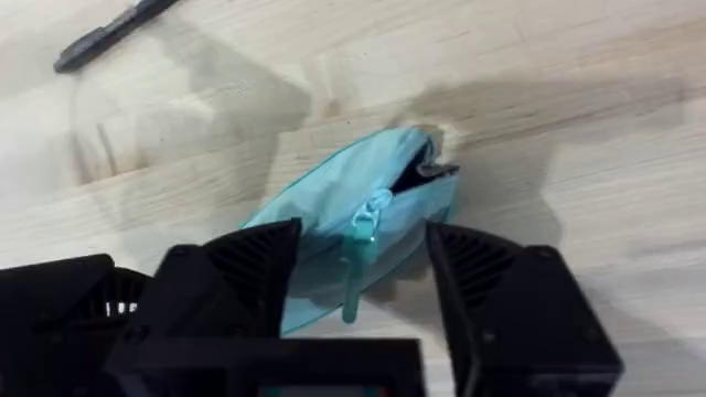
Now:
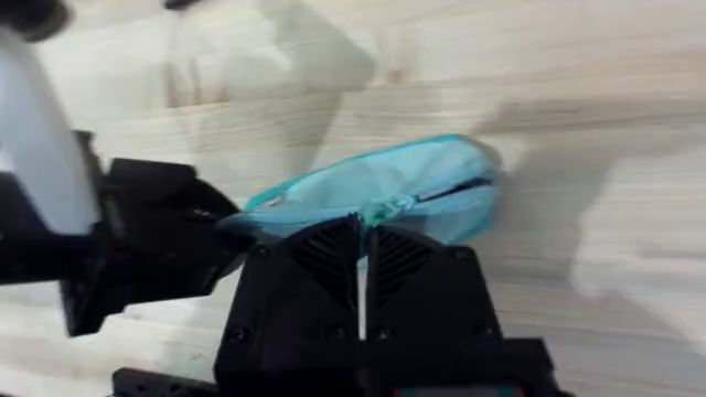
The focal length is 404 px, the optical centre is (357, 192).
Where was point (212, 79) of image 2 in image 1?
[126, 144]
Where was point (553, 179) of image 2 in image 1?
[525, 190]
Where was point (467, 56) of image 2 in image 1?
[407, 74]
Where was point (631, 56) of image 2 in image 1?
[579, 47]
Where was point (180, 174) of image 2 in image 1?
[93, 268]
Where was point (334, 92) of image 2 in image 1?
[269, 135]
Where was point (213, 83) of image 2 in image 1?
[128, 148]
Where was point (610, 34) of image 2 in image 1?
[553, 27]
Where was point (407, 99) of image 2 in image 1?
[351, 130]
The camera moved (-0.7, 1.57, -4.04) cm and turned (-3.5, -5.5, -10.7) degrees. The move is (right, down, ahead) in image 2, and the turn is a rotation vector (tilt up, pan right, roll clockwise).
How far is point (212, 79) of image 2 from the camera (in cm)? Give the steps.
Same point in image 1: (126, 144)
Lens distortion: small
Corrected for the turn = (126, 144) rotated by (3.5, 5.5, 10.7) degrees = (187, 84)
Disparity in x = 187 - 212 = -25 px
Pixels from centre = 187 - 357 = -170 px
Depth = (focal length * move right - pixels from centre * move ahead) / disparity = (404 * (-0.7) - (-170) * (-4.04)) / (-25) = (-282.8 - 686.8) / (-25) = -969.6 / (-25) = 38.8 cm
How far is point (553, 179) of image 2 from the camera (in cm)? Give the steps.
Same point in image 1: (525, 190)
Lens distortion: small
Corrected for the turn = (525, 190) rotated by (3.5, 5.5, 10.7) degrees = (572, 201)
Disparity in y = 201 - 179 = 22 px
Pixels from centre = 201 - 192 = 9 px
Depth = (focal length * move down - pixels from centre * move ahead) / disparity = (404 * 1.57 - 9 * (-4.04)) / 22 = (634.28 - (-36.36)) / 22 = 670.64 / 22 = 30.5 cm
